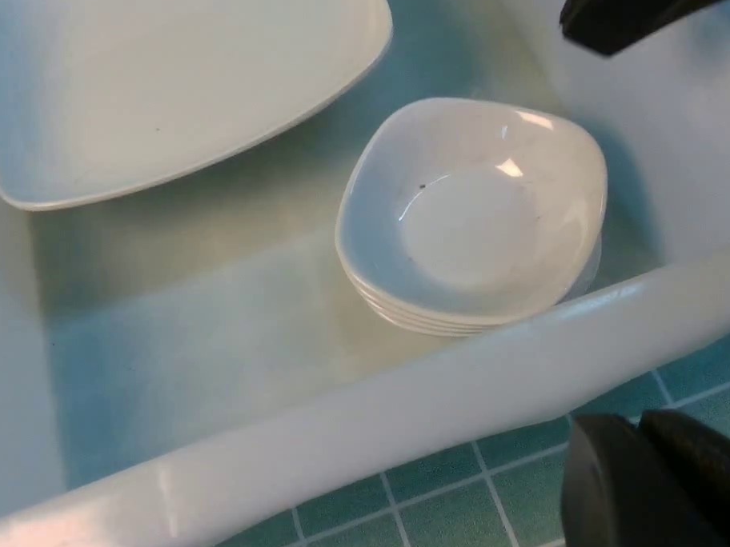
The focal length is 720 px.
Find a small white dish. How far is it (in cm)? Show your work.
Position in the image: (471, 217)
Opposite edges: (347, 188), (597, 238)
Size in pixels = sqrt((597 - 347)^2 + (238 - 188)^2) = 255 px
True size ≈ 12.7 cm
Depth = focal length * true size / size in pixels = 720 * 12.7 / 255 = 35.9 cm
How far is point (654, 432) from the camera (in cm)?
10.7
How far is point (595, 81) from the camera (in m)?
0.382
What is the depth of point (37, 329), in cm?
43.6
